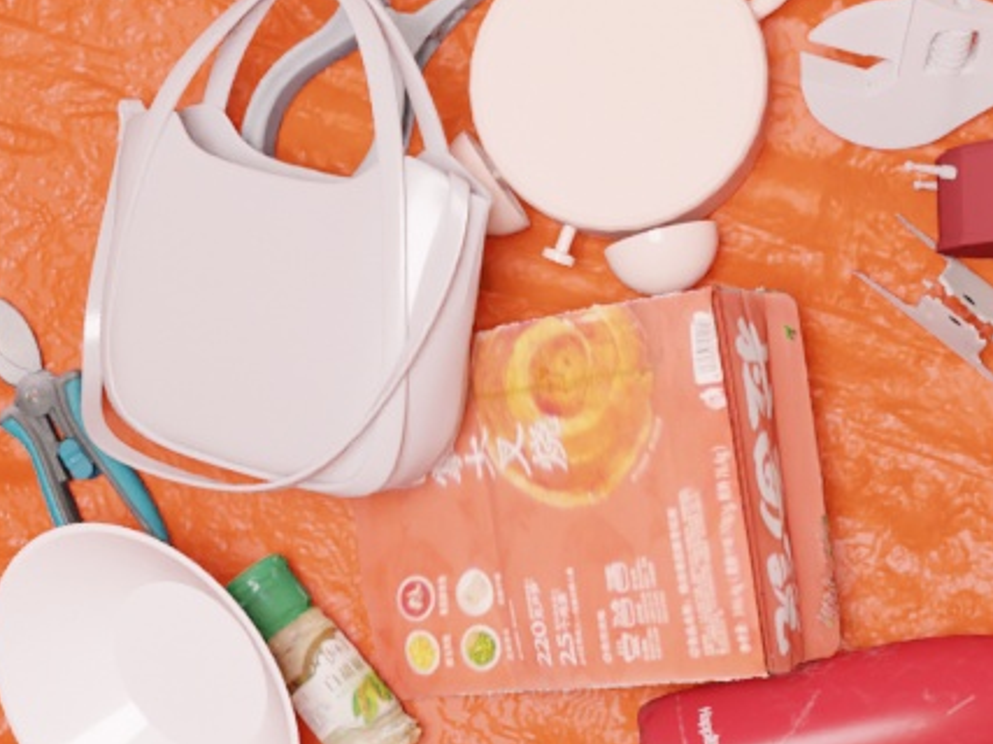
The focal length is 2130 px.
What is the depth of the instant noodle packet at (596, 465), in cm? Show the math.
Edges: (353, 508), (826, 508)
Physical size: about 20.8 cm
Size in pixels = 826 - 353 = 473 px
Depth = focal length * physical size / size in pixels = 2130 * 20.8 / 473 = 93.7 cm
